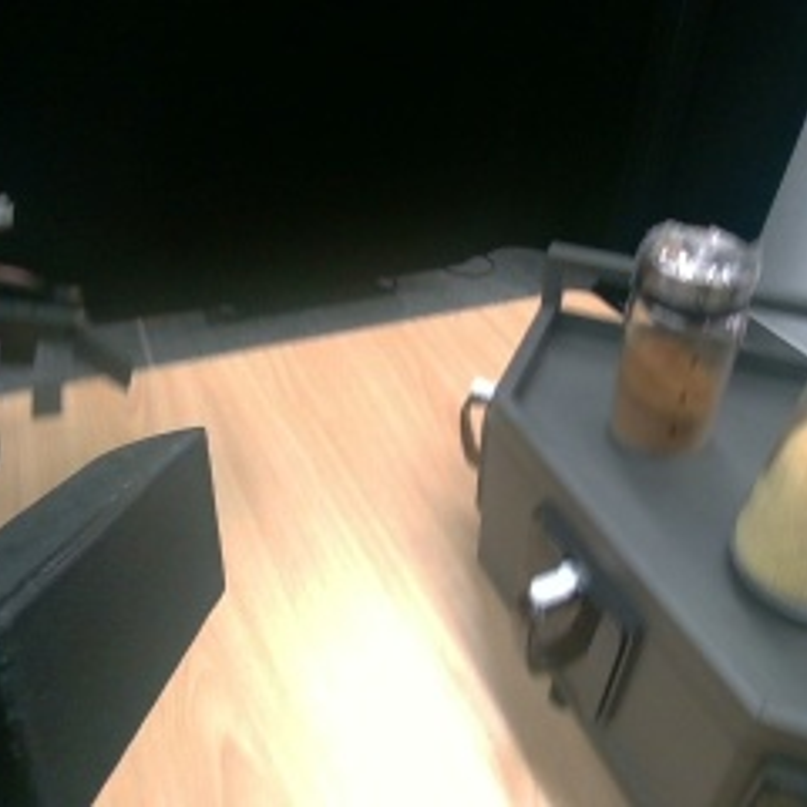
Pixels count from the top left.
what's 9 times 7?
it's 63

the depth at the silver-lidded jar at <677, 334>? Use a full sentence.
Relative to the camera, the silver-lidded jar at <677, 334> sits at a depth of 40.9 cm.

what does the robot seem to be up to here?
maybe handling things around a toy-like grill or cabinet

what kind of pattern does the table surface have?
it has a light wood grain pattern.

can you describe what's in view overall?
a dark grey, boxy unit with handles on its side stands on a light wooden surface. a clear shaker with a shiny metal top and a pale yellow object sit on top of it. dark gripper parts show on the left, and the background is mostly black.

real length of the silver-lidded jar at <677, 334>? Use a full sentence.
End to end, the silver-lidded jar at <677, 334> spans about 13.5 cm.

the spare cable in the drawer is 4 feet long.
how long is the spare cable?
the spare cable is 4 feet long.

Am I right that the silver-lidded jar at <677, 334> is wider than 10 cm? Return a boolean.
False

